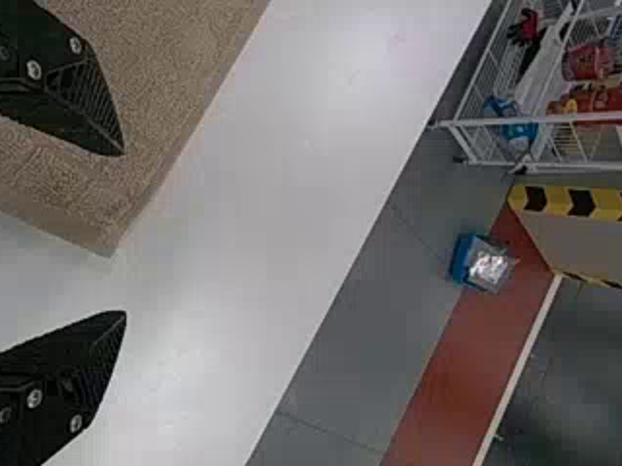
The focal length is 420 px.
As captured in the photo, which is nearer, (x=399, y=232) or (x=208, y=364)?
(x=208, y=364)

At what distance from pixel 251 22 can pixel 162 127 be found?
0.088 m

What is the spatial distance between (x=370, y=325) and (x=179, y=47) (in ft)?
4.935

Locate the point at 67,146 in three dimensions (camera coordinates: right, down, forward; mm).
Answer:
(-121, -43, 199)

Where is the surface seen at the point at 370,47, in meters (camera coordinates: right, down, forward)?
(0.045, -0.142, 0.324)

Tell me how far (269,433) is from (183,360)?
4.193 feet

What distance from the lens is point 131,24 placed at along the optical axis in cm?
21.2

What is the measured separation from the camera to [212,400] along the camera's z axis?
0.915ft

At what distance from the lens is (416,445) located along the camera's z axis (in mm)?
1994

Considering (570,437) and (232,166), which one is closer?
(232,166)

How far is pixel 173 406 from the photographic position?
0.261 meters

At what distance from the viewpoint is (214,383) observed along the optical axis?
0.914 feet

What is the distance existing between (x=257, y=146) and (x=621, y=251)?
7.548 ft

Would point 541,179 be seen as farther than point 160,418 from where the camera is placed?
Yes

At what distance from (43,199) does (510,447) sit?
3.114m

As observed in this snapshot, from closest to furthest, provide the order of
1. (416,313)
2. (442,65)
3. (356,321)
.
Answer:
1. (442,65)
2. (356,321)
3. (416,313)

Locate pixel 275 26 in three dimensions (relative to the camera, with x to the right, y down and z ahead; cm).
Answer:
(-2.3, -13.4, 27.0)

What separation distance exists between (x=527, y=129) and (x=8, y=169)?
151.4 cm

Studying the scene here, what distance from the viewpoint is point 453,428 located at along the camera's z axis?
218.8cm

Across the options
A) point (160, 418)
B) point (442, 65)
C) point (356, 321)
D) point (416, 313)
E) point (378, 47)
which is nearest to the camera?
point (160, 418)

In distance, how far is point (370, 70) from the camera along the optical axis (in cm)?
32.8

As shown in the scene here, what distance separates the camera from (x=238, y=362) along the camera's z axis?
0.943 ft

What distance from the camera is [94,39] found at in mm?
202
